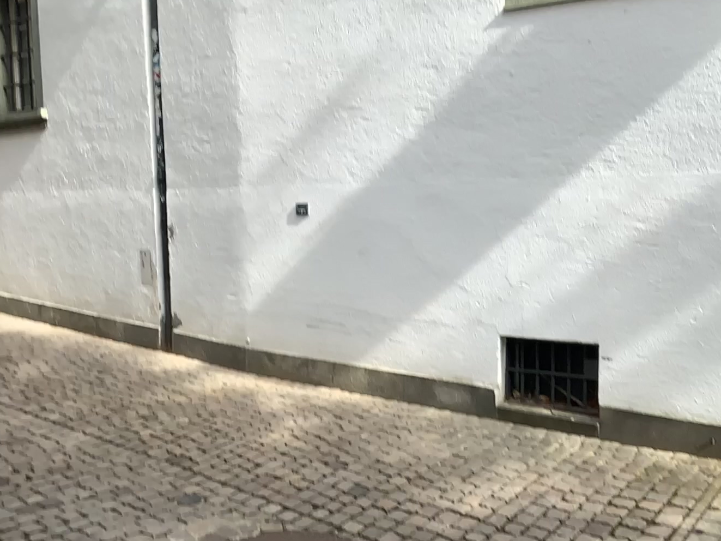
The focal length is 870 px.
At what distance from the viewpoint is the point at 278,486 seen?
4.51 metres

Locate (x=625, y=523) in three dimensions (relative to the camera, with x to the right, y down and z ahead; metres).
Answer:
(1.20, 1.14, 3.87)

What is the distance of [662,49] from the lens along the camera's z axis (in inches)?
175

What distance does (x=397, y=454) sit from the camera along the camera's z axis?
492 centimetres

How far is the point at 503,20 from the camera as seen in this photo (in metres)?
4.96

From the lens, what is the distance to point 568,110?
4767mm

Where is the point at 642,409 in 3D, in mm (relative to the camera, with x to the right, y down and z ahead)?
(1509, 741, 4615)

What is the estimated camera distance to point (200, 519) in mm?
4078

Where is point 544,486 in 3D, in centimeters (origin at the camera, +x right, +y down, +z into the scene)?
(93, 109, 435)

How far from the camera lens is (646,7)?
4.47m

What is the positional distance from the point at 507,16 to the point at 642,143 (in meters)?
1.08

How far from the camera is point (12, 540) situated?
374cm

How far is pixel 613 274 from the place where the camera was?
4.67 m
